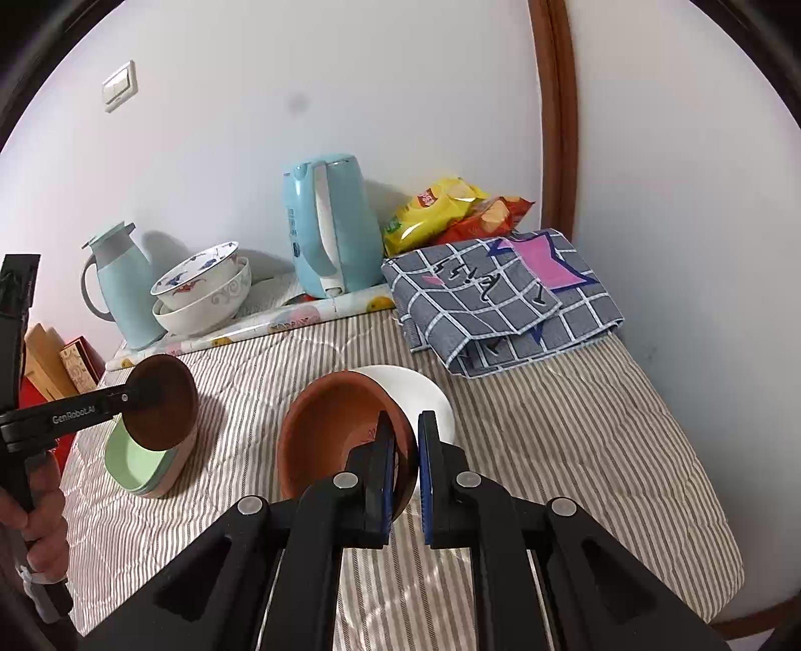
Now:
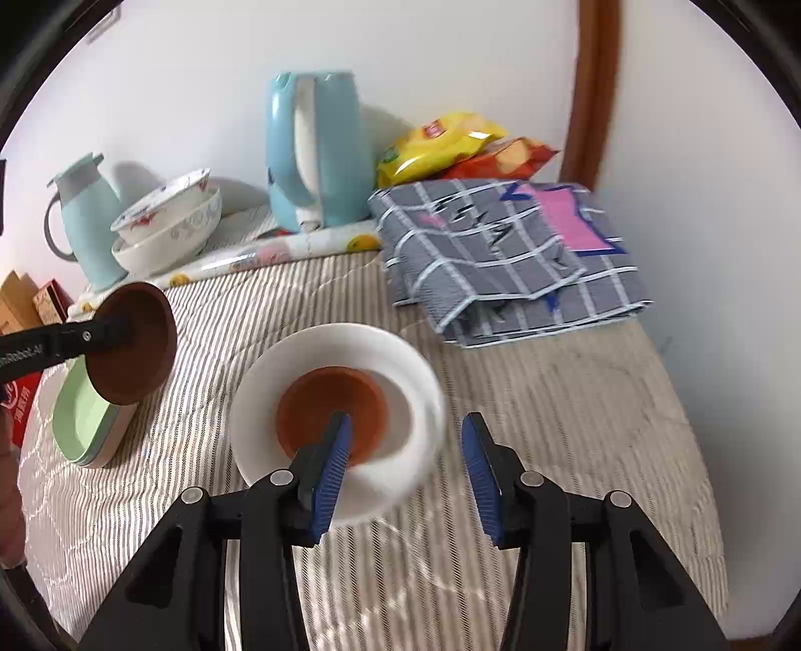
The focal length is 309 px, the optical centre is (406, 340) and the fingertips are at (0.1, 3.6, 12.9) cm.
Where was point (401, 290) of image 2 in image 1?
[415, 339]
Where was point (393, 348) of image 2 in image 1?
[412, 380]
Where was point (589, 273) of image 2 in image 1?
[566, 305]
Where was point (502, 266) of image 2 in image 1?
[493, 310]
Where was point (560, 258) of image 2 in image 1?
[540, 297]
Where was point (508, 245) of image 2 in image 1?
[496, 293]
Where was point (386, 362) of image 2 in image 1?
[407, 392]
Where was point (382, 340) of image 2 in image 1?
[404, 375]
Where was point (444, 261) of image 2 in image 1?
[446, 313]
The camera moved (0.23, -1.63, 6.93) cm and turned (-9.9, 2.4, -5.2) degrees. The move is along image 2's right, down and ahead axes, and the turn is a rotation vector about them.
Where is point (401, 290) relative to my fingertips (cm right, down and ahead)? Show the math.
Match in image 1: (415, 339)
Lens distortion: small
Without the rotation = (415, 339) rotated by (9.9, -2.4, 5.2) degrees = (405, 285)
Parallax in y = 285 − 290 = -5 px, too small to triangulate
Depth ≈ 27.8 cm
Right of the camera = (x − centre x) × depth ÷ focal length = (401 − 406) × 27.8 ÷ 309 = -0.4 cm
Down from the camera = (y − centre y) × depth ÷ focal length = (290 − 340) × 27.8 ÷ 309 = -4.5 cm
From the fingertips = (right, down, depth) − fingertips = (-0.4, -4.5, 27.8) − (0.1, 3.6, 12.9) = (-0.5, -8.1, 14.9) cm
Between the fingers? no
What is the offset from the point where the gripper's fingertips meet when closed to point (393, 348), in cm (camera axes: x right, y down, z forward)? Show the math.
Match in image 1: (412, 380)
Lens distortion: small
Without the rotation = (412, 380) rotated by (9.9, -2.4, 5.2) degrees = (398, 326)
Parallax in y = 326 − 348 = -22 px
Pixels from centre = 326 − 340 = -14 px
Depth = (focal length × move down − pixels from centre × move ahead) ÷ parallax = (309 × (-1.63) − (-14) × 6.93) ÷ (-22) = (-503.67 − (-97.02)) ÷ (-22) = -406.65 ÷ (-22) = 18.5 cm
Right of the camera = (x − centre x) × depth ÷ focal length = (393 − 406) × 18.5 ÷ 309 = -0.8 cm
Down from the camera = (y − centre y) × depth ÷ focal length = (348 − 340) × 18.5 ÷ 309 = 0.5 cm
From the fingertips = (right, down, depth) − fingertips = (-0.8, 0.5, 18.5) − (0.1, 3.6, 12.9) = (-0.9, -3.1, 5.6) cm
Between the fingers? no
